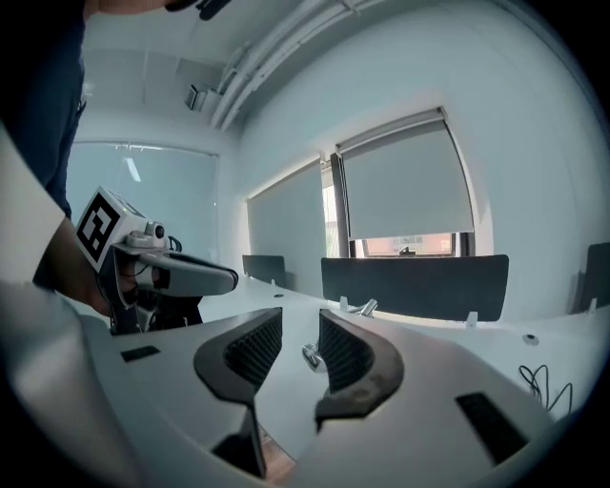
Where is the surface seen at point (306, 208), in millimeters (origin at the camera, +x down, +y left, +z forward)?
(-256, -14, 1109)

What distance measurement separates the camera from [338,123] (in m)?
0.722

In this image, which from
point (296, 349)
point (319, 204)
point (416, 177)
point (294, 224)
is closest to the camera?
point (296, 349)

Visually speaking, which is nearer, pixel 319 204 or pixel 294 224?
pixel 319 204

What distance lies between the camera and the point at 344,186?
941 mm

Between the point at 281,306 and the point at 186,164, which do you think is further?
the point at 186,164

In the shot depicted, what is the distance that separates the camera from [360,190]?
0.859 metres

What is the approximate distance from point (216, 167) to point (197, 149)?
1.223 ft

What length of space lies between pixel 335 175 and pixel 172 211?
1.809m

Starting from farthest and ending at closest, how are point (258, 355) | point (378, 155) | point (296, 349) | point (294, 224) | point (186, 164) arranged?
1. point (186, 164)
2. point (294, 224)
3. point (378, 155)
4. point (296, 349)
5. point (258, 355)

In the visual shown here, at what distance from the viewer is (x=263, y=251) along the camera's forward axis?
1.575m

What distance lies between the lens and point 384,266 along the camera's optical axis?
538mm

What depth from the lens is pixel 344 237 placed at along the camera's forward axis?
0.978m

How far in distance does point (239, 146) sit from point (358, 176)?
189.5 centimetres

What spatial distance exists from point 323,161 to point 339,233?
0.571 metres

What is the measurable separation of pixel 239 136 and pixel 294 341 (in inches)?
100.41

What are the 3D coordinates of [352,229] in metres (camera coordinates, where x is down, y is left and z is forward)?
(-0.076, -0.312, 0.916)

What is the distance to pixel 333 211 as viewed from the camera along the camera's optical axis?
3.386 feet

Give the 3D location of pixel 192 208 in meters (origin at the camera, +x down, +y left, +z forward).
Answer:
(-0.395, 1.364, 1.463)

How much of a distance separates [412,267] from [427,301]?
0.145 meters

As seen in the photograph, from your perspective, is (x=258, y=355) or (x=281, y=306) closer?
(x=258, y=355)

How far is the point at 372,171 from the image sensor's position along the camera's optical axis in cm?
79.8

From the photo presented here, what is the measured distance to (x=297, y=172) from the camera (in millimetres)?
1169
